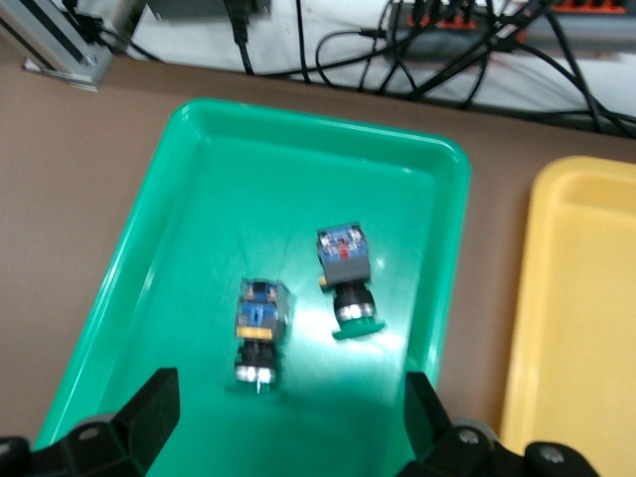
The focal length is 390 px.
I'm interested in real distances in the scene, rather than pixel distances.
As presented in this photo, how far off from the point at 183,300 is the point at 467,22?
0.333 m

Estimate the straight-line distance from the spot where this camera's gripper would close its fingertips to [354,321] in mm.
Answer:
106

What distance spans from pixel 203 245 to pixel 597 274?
303 millimetres

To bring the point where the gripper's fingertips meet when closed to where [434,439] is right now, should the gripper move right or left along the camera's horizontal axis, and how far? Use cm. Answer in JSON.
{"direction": "right", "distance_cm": 4.4}

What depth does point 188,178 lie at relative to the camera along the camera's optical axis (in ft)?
1.097

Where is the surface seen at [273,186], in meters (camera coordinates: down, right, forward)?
(-0.046, -0.039, 0.326)

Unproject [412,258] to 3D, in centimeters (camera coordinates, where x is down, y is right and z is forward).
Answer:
(1.4, 7.1, 29.7)

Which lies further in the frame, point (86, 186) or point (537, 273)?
point (86, 186)

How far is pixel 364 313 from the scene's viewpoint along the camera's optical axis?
257 mm

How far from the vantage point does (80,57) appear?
37.4 cm

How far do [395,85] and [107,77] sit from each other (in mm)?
282

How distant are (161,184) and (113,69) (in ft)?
0.527

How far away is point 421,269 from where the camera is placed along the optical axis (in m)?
0.292

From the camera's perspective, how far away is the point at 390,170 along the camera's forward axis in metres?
0.321

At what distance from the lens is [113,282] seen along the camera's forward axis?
28.9 cm

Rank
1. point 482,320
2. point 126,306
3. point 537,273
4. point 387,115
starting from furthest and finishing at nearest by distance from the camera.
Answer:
point 387,115, point 126,306, point 482,320, point 537,273

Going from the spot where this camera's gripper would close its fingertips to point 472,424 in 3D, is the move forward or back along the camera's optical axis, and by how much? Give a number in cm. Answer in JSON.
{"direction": "back", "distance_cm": 5.6}

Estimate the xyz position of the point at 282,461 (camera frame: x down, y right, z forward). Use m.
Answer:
(0.153, -0.026, 0.264)

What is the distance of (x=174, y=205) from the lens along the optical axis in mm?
327

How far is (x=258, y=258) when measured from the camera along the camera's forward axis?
0.308 m

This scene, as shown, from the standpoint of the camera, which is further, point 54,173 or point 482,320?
point 54,173

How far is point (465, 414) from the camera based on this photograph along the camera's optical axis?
0.861 ft

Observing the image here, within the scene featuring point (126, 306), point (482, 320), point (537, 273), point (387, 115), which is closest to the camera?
point (537, 273)

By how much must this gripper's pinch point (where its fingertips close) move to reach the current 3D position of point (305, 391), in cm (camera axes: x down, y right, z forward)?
(4.9, 0.0, 11.2)

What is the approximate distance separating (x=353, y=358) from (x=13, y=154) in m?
0.366

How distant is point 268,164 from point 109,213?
0.146m

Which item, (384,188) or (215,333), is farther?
(384,188)
